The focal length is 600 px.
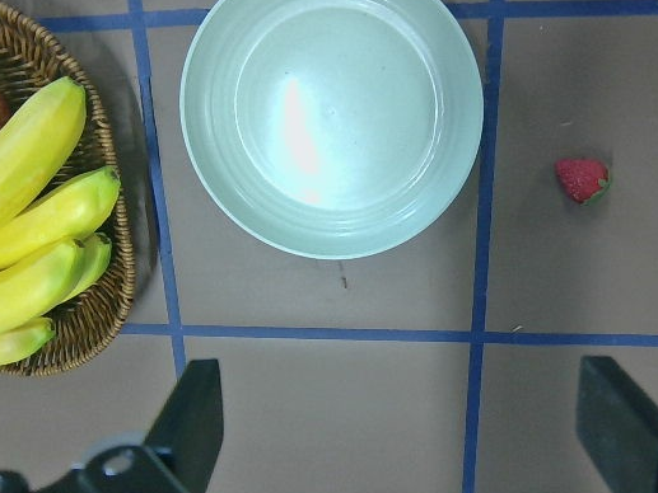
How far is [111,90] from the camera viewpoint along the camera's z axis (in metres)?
0.42

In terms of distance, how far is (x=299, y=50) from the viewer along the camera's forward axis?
1.282 ft

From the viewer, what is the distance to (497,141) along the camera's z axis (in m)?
0.40

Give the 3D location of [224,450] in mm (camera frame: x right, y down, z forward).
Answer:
(-90, 177, 527)

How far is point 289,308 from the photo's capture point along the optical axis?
0.47m

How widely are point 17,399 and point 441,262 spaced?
0.39 metres

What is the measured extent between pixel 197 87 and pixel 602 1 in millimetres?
265

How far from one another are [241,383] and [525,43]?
33.9 centimetres

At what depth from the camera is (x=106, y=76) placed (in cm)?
42.1

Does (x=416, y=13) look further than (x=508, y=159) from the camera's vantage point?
No

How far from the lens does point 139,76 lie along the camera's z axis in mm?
418

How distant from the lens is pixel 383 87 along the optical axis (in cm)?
39.3

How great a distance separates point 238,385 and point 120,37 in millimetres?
283

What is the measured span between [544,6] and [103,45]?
0.30m

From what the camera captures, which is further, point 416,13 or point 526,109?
point 526,109

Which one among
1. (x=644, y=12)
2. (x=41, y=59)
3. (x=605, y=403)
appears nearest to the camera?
(x=605, y=403)

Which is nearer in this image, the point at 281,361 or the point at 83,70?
the point at 83,70

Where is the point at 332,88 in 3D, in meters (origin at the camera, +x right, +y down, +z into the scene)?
(0.003, -0.107, 0.397)

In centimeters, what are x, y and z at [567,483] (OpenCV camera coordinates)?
(19.9, 19.9, 49.6)

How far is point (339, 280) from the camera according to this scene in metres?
0.46

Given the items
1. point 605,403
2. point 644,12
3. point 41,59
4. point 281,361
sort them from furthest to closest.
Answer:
point 281,361 > point 41,59 > point 644,12 > point 605,403

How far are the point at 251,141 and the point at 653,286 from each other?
1.013 feet

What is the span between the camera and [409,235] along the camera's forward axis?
40.5 cm
